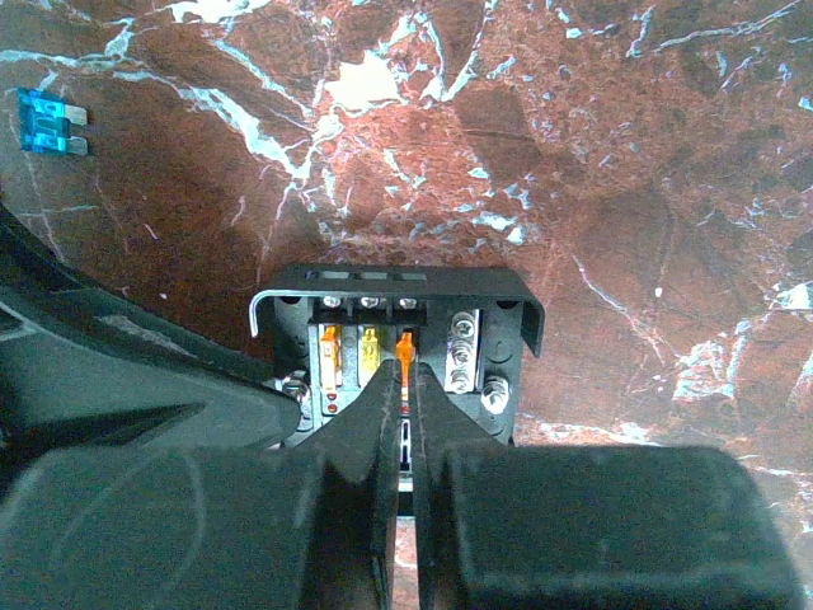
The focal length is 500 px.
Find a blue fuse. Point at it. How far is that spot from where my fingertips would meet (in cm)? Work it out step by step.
Where the fingertips would meet: at (390, 369), depth ~ 14.9 cm
Blue fuse: at (46, 117), depth ~ 15.4 cm
Forward = object depth - fingertip depth = 15.4 - 14.9 = 0.5 cm
Right of the fingertips ~ -10.8 cm
Down from the fingertips ~ -7.8 cm
Straight-line distance = sqrt(forward**2 + right**2 + down**2) = sqrt(0.5**2 + (-10.8)**2 + (-7.8)**2) = 13.3 cm
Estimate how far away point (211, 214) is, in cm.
16.8
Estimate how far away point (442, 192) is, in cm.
16.6
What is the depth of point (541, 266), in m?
0.175
